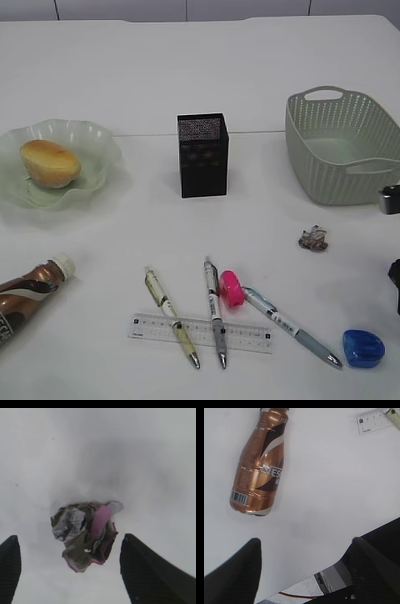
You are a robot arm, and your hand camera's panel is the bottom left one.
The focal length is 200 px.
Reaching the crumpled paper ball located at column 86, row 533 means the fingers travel 0.010 metres to the right, 0.007 metres up and 0.002 metres back.
